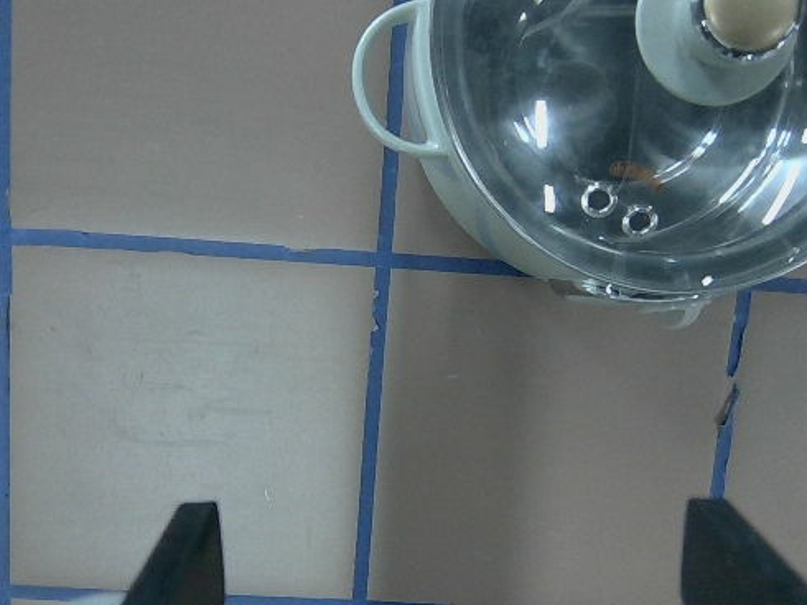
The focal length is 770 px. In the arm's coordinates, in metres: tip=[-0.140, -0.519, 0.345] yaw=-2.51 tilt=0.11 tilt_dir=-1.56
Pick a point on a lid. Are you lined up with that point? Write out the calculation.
Lid: at (666, 149)
Spot straight below the gripper: (390, 335)
Offset right in the picture: about 0.158 m
Offset up in the picture: about 0.111 m
Picture right, in the arm's axes = (cos(yaw), sin(yaw)) = (cos(-2.51), sin(-2.51)) = (-0.807, -0.590)
Picture up, in the arm's axes = (-sin(yaw), cos(yaw)) = (0.590, -0.807)
Move = offset right * picture right + offset up * picture up = 0.158 * (-0.807, -0.590) + 0.111 * (0.590, -0.807) = (-0.062, -0.183) m
New position = tip + move = (-0.140, -0.519) + (-0.062, -0.183) = (-0.202, -0.702) m
Length of the move = sqrt((-0.062)^2 + (-0.183)^2) = 0.193 m
Lined up (within 0.02 m)? 0.193 >= 0.02, so no
